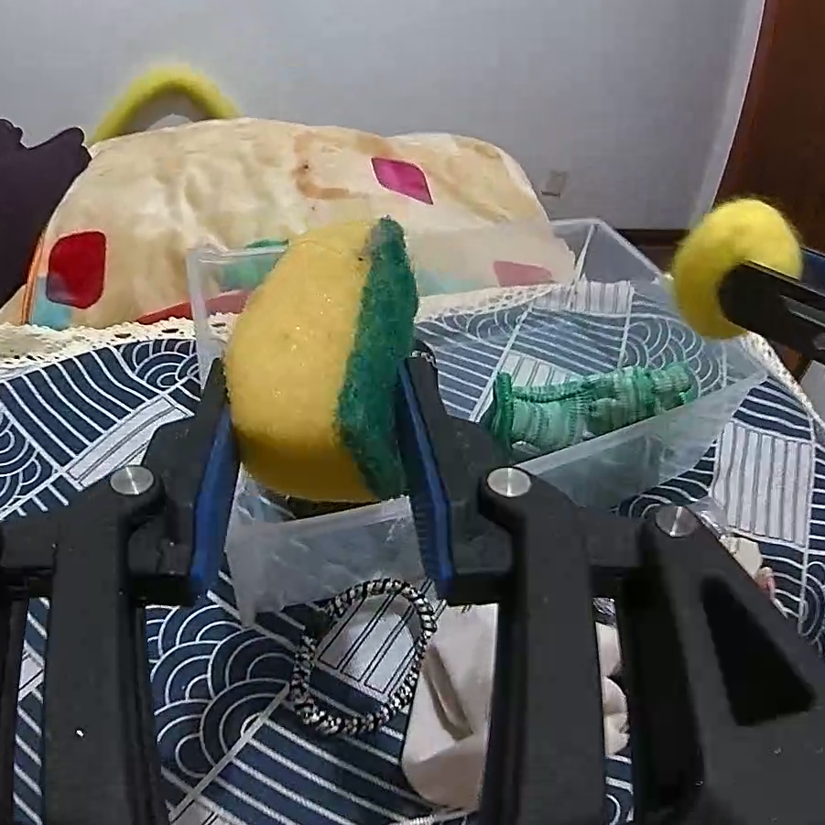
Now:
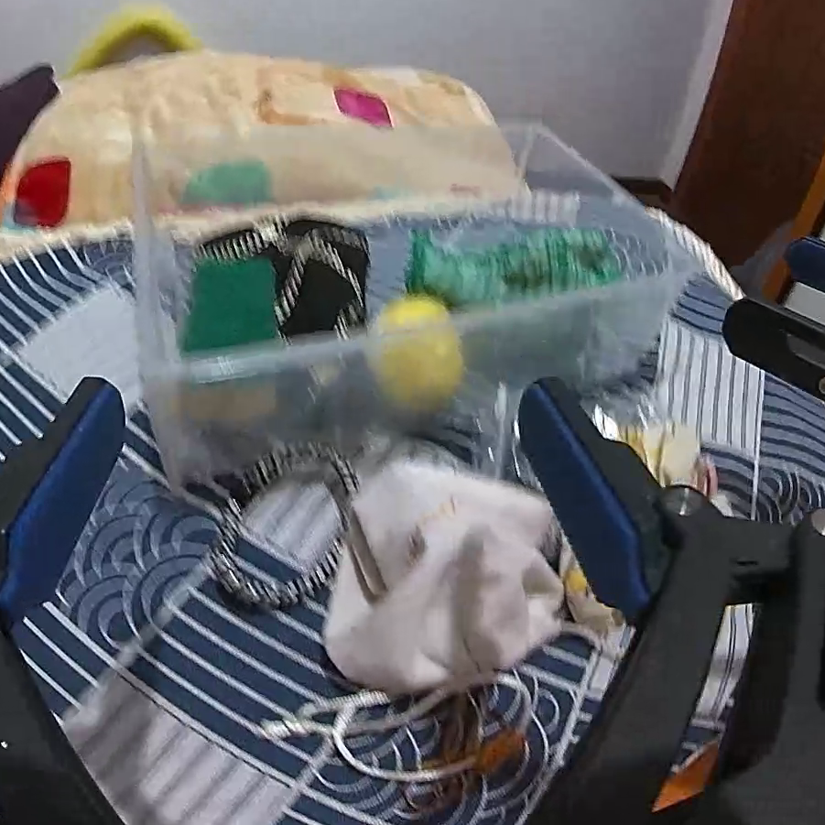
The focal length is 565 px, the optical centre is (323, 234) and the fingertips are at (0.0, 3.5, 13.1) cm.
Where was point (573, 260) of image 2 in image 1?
[661, 403]
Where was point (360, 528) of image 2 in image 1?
[441, 665]
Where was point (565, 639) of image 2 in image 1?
[626, 747]
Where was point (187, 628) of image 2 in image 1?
[261, 755]
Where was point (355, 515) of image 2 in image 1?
[436, 651]
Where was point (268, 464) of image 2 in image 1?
[343, 598]
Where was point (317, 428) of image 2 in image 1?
[392, 560]
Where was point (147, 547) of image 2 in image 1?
[217, 676]
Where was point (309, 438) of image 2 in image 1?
[385, 572]
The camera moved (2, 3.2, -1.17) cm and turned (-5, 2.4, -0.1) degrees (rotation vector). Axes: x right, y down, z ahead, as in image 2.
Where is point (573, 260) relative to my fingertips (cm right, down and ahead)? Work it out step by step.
Same point in image 1: (661, 403)
Lens distortion: too large to triangulate
Depth by eye ≈ 23.7 cm
Right of the camera ≈ 11.3 cm
Down from the camera ≈ 1.2 cm
From the fingertips = (right, down, depth) - fingertips = (11.3, 1.2, 23.7) - (0.0, 3.5, 13.1) = (11.3, -2.3, 10.6) cm
Between the fingers? no
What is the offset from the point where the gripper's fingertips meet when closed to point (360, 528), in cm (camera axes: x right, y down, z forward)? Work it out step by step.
Same point in image 1: (441, 665)
Lens distortion: too large to triangulate
Depth by eye ≈ 17.0 cm
Right of the camera ≈ 1.2 cm
Down from the camera ≈ 9.8 cm
From the fingertips = (right, down, depth) - fingertips = (1.2, 9.8, 17.0) - (0.0, 3.5, 13.1) = (1.2, 6.3, 3.9) cm
Between the fingers? no
